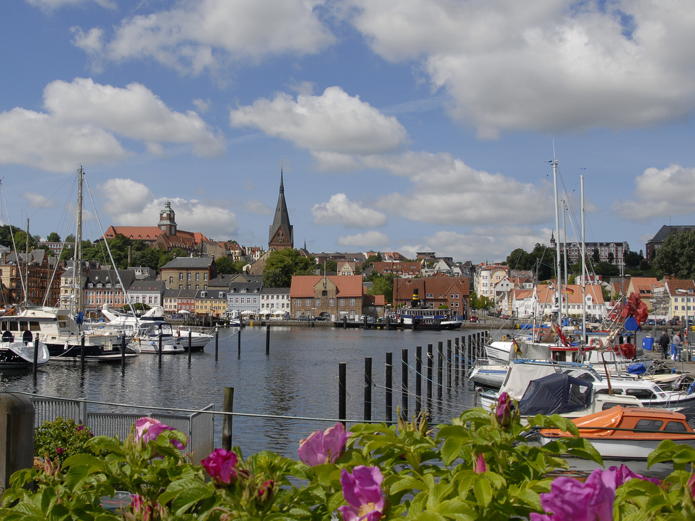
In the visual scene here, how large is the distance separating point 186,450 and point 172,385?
29.5 m

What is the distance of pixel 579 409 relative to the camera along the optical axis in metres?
20.2

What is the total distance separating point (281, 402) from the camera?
104 feet

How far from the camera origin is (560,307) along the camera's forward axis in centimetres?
4610

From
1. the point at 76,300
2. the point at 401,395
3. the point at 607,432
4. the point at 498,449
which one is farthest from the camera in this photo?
the point at 76,300

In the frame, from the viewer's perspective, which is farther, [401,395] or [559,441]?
[401,395]

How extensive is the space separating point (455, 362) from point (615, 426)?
28191mm

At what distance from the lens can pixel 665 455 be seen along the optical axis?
8.24ft

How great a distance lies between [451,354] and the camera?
4441cm

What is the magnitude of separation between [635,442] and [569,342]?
2566 centimetres

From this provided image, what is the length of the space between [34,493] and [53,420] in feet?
27.8

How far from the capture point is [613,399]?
2128cm

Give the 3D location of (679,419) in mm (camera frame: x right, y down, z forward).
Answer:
(7580, 3641, 17223)

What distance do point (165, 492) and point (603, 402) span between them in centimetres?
2059

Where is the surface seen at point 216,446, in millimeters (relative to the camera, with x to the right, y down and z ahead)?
(-2695, 3810, 14479)

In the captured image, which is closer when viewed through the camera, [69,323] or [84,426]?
[84,426]

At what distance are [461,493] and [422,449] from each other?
18.0 inches

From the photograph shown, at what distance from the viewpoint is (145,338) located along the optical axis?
176 feet

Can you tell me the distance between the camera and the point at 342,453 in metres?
2.49

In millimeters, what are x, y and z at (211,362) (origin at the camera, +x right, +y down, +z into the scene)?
(-10029, 7467, 51779)

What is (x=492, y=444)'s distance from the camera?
2.44 metres

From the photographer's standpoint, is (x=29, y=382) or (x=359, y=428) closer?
(x=359, y=428)

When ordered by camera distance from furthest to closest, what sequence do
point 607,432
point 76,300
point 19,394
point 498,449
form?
point 76,300 → point 607,432 → point 19,394 → point 498,449
